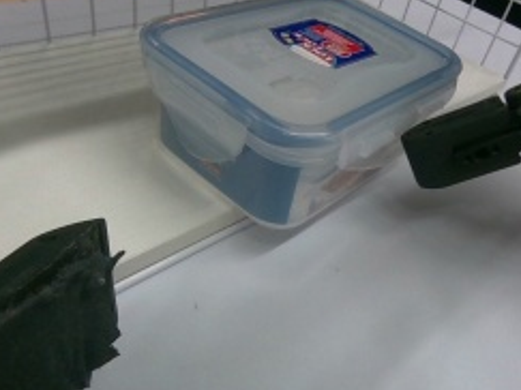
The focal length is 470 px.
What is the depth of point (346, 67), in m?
0.185
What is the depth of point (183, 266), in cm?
18.2
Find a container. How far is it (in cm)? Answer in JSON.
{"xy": [301, 99], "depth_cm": 16.3}
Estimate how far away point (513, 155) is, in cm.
17.0
